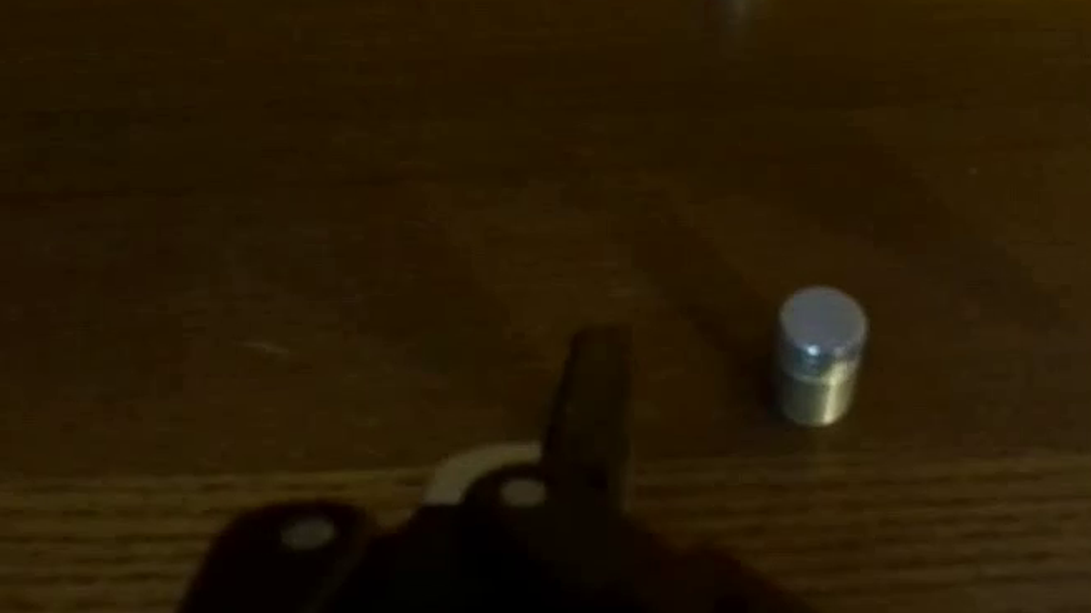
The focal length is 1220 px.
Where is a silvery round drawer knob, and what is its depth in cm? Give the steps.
Position in the image: (819, 357)
Edges: (815, 428), (825, 285)
Span in the image = sqrt((825 - 815)^2 + (428 - 285)^2) = 143 px
Physical span: about 2.0 cm
Distance from the camera = focal length * physical span / span in the image = 1220 * 2.0 / 143 = 17.1 cm
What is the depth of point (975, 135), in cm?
22.2
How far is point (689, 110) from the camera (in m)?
0.228
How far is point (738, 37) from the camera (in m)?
0.248
